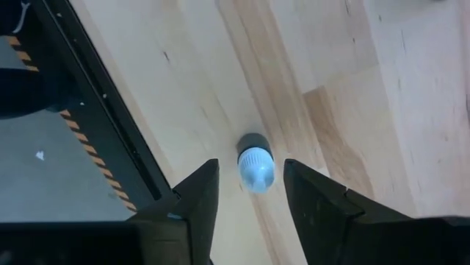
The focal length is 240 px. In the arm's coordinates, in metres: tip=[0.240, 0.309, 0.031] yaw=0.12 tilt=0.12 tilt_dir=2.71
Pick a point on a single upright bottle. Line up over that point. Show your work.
Single upright bottle: pixel (256, 169)
Where the gripper would land: (257, 172)
Error right in the picture ~ -0.001 m
Error up in the picture ~ 0.004 m
Picture right, in the arm's axes = (cos(yaw), sin(yaw)) = (cos(0.12), sin(0.12)) = (0.993, 0.120)
Picture up, in the arm's axes = (-sin(yaw), cos(yaw)) = (-0.120, 0.993)
Move = error right * picture right + error up * picture up = -0.001 * (0.993, 0.120) + 0.004 * (-0.120, 0.993) = (-0.001, 0.004) m
Goal = tip + move = (0.240, 0.309) + (-0.001, 0.004) = (0.239, 0.313) m
Length of the move = sqrt((-0.001)**2 + 0.004**2) = 0.004 m
Lined up already (within 0.02 m)? 0.004 < 0.02, so yes
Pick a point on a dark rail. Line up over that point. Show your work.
Dark rail: pixel (111, 110)
Where the gripper would land: (257, 172)
Error right in the picture ~ -0.087 m
Error up in the picture ~ 0.021 m
Picture right, in the arm's axes = (cos(yaw), sin(yaw)) = (cos(0.12), sin(0.12)) = (0.993, 0.120)
Picture up, in the arm's axes = (-sin(yaw), cos(yaw)) = (-0.120, 0.993)
Move = error right * picture right + error up * picture up = -0.087 * (0.993, 0.120) + 0.021 * (-0.120, 0.993) = (-0.089, 0.010) m
Goal = tip + move = (0.240, 0.309) + (-0.089, 0.010) = (0.151, 0.319) m
Length of the move = sqrt((-0.089)**2 + 0.010**2) = 0.090 m
Lined up already (within 0.02 m)? 0.090 >= 0.02, so no
